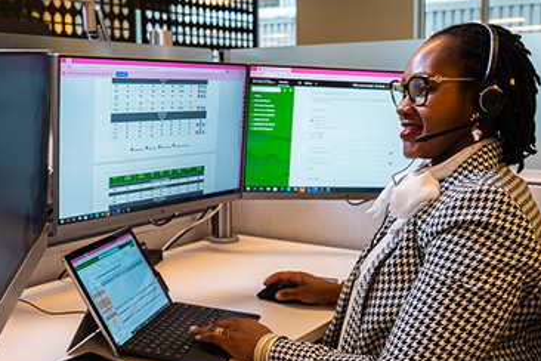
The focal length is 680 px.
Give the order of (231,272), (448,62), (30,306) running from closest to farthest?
(448,62) → (30,306) → (231,272)

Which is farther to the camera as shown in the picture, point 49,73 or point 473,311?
point 49,73

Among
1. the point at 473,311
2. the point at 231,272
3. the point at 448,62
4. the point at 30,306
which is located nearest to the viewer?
the point at 473,311

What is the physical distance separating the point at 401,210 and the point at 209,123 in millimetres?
607

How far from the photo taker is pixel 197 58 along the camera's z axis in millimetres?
2231

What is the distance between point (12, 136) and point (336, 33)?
6951 mm

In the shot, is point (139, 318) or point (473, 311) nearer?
point (473, 311)

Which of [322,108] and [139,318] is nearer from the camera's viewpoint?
[139,318]

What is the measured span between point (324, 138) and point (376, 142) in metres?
0.14

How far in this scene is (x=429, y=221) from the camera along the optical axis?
1.05 metres

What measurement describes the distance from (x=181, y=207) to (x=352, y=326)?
1.80 feet

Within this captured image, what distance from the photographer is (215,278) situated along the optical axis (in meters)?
1.67

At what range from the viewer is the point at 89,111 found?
1.29m

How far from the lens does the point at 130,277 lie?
4.22 feet

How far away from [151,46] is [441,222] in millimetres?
1281

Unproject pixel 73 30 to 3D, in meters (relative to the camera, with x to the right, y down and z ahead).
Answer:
(-1.64, -1.25, 5.64)

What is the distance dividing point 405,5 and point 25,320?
6.44 meters

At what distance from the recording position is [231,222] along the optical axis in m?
2.11

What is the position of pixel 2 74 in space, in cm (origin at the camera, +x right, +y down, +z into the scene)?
(-32, -12, 79)

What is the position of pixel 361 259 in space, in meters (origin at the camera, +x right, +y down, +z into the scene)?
(0.18, 0.15, 1.33)

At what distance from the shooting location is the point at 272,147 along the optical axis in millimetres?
1733

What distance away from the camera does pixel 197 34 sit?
6507mm

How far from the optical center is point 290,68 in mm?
1699
